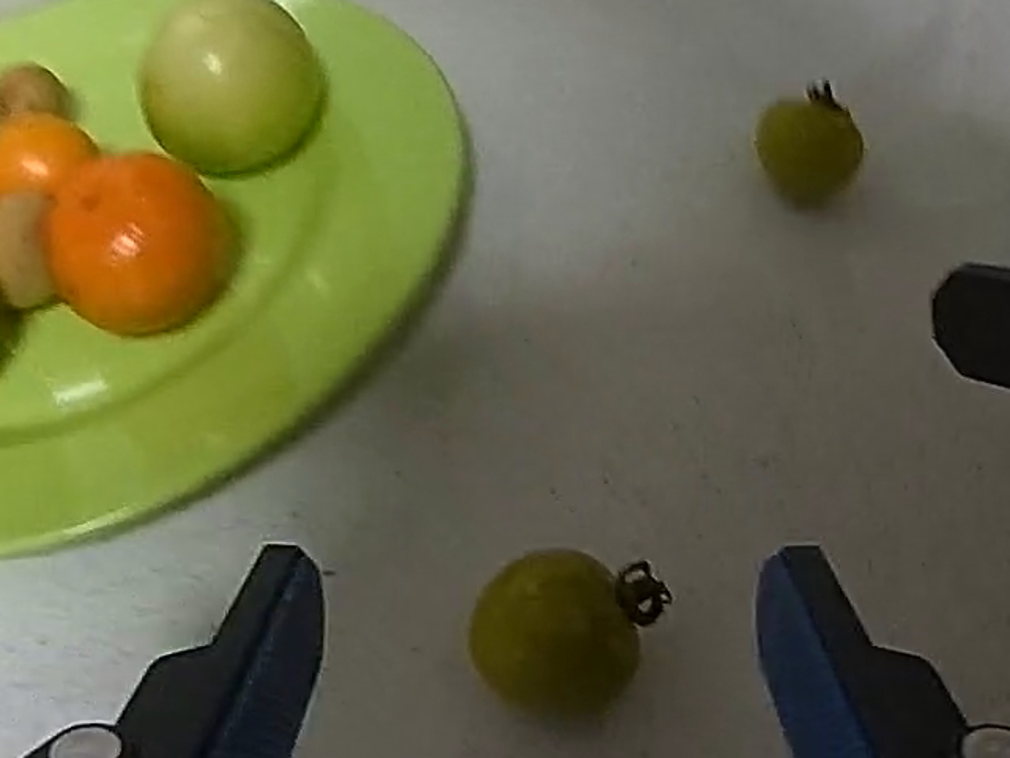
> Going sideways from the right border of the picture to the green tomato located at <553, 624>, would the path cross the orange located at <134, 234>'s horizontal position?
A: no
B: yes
A: no
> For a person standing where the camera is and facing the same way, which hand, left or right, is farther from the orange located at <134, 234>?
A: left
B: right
B: right
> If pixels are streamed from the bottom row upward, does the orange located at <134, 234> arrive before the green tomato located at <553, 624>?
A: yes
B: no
B: no
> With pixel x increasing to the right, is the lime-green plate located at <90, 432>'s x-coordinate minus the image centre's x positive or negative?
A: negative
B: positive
A: negative
